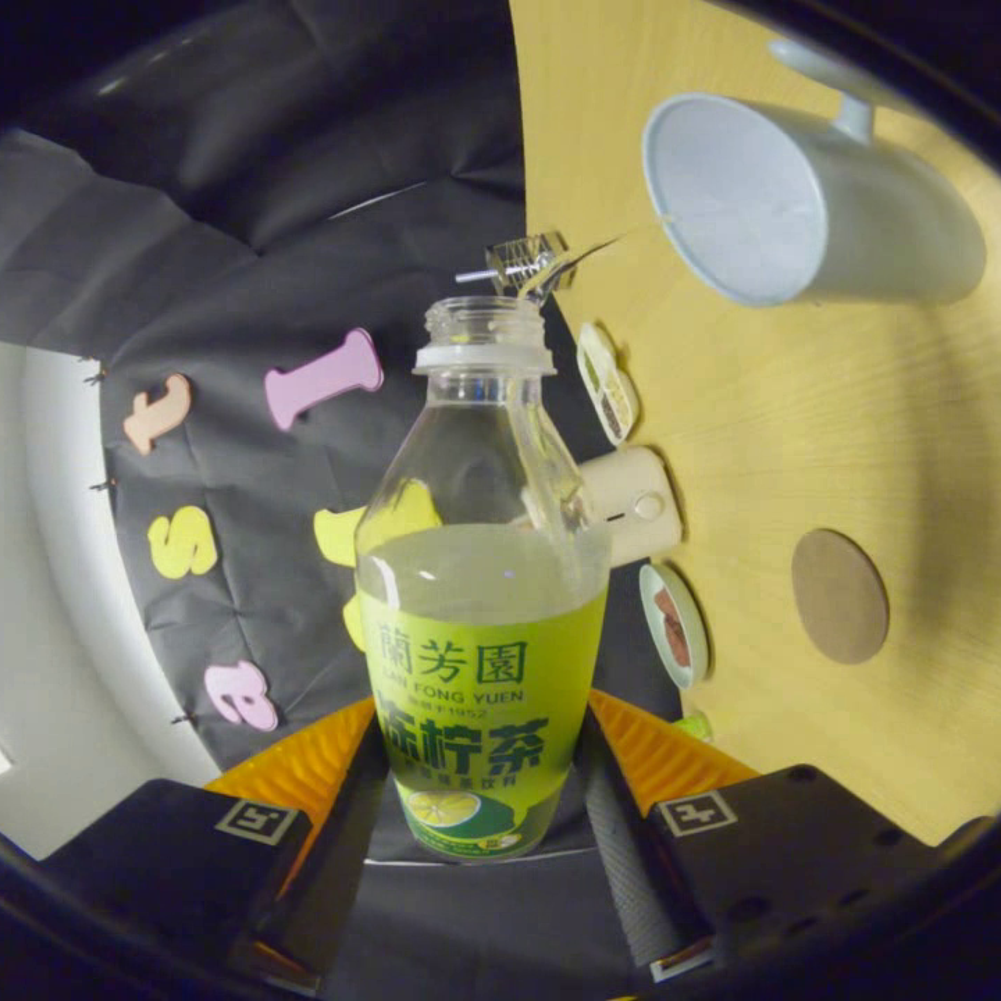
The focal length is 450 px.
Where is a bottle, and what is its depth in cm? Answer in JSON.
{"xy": [480, 544], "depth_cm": 8.7}
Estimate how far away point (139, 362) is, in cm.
93.7
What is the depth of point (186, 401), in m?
0.921
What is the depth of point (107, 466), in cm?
97.7
